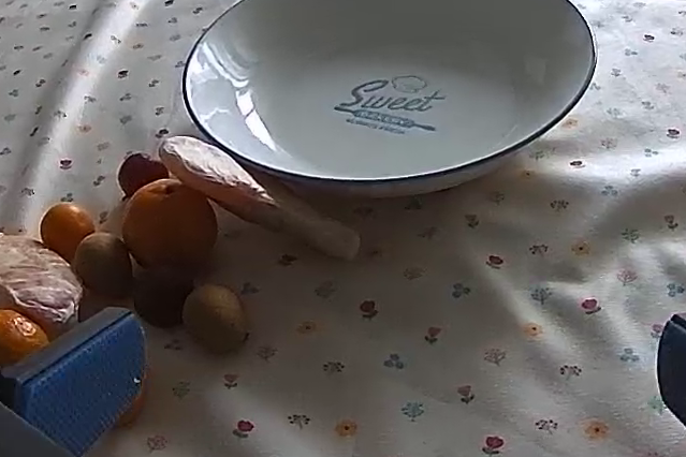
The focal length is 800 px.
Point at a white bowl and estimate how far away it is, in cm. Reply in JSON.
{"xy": [389, 73], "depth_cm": 45.1}
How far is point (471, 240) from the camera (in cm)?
34.5
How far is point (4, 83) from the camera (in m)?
0.49
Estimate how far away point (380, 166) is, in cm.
38.5
